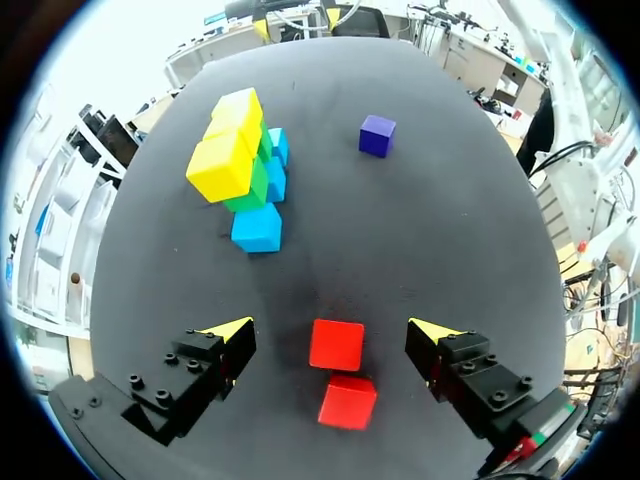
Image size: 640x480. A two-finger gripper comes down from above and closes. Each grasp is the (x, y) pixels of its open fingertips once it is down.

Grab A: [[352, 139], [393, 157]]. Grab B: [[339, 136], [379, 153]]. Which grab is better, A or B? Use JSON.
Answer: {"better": "A", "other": "finger_hits_object"}

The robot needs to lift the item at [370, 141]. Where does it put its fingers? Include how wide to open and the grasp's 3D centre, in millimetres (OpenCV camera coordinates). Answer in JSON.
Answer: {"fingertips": [[353, 134], [400, 149]], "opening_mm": 53, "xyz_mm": [50, -110, 203]}

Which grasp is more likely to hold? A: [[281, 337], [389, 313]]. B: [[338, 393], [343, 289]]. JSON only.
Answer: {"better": "A", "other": "blocked"}

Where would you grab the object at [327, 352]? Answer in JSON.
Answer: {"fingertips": [[300, 339], [374, 344]]}

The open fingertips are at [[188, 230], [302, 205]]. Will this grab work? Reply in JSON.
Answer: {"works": false, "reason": "slips"}

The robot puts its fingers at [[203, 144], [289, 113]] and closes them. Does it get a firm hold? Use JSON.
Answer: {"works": true}

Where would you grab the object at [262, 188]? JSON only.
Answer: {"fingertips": [[190, 184], [293, 137]]}

